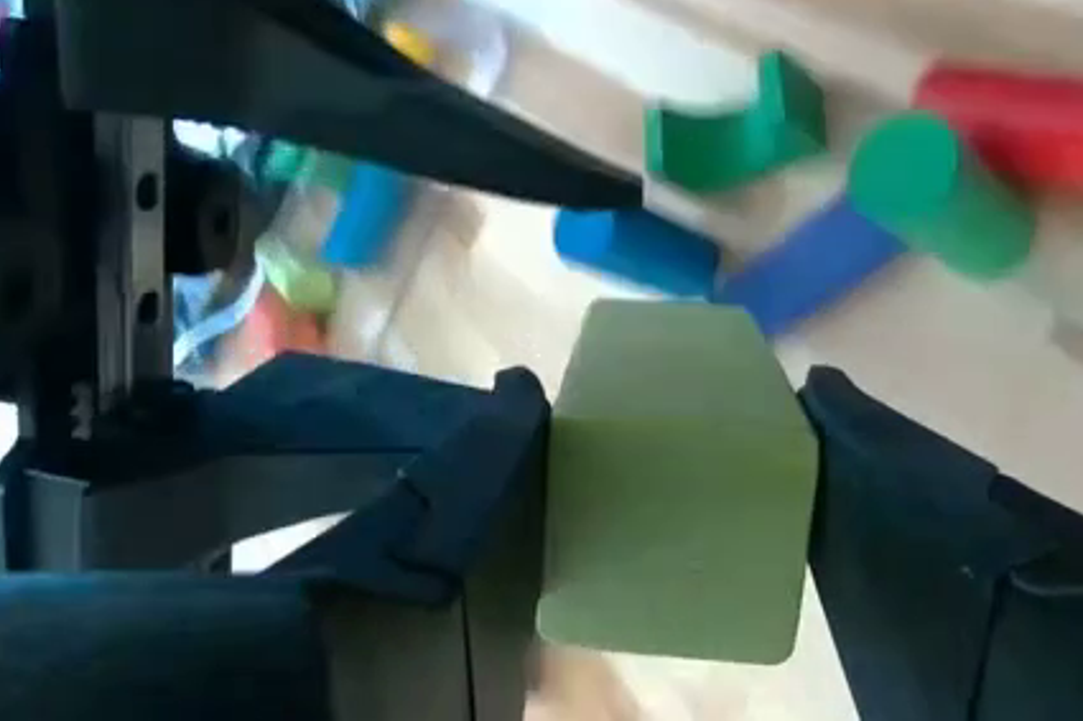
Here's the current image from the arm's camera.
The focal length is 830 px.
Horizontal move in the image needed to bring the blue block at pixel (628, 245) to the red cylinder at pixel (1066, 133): right.
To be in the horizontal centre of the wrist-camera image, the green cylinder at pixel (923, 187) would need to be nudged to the left.
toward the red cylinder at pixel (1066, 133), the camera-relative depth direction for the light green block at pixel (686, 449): farther
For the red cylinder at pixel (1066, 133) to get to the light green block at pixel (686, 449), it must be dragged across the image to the left.
